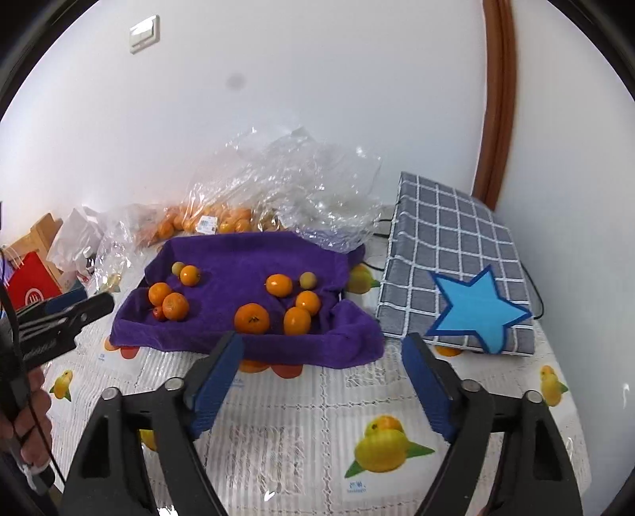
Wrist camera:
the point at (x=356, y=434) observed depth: 20.2 cm.
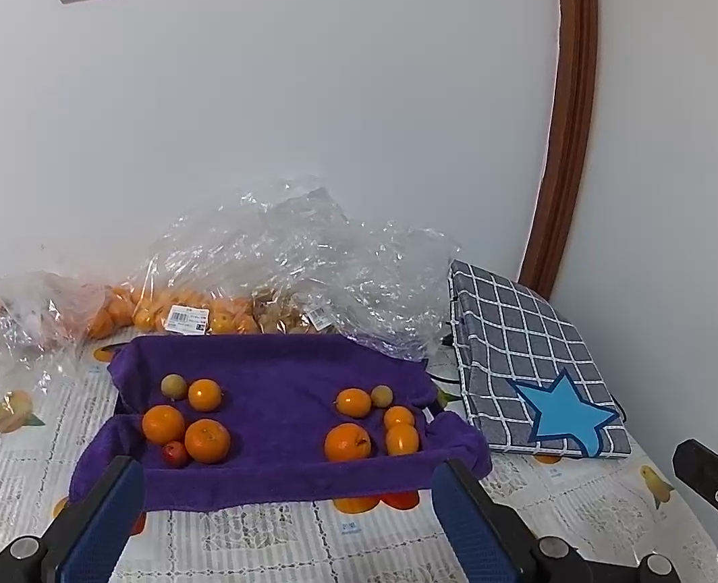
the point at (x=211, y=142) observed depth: 54.3 cm.
